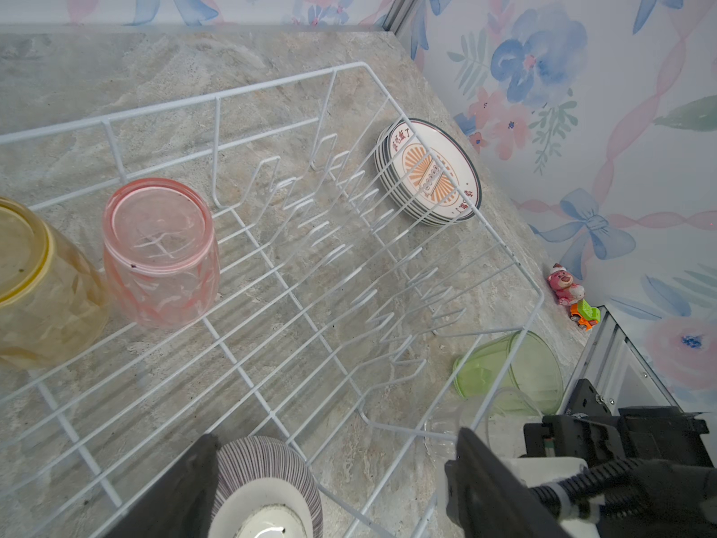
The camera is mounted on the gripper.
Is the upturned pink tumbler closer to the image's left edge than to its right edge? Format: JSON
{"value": "yes"}
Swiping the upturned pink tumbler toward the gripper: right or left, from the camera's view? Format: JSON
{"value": "right"}
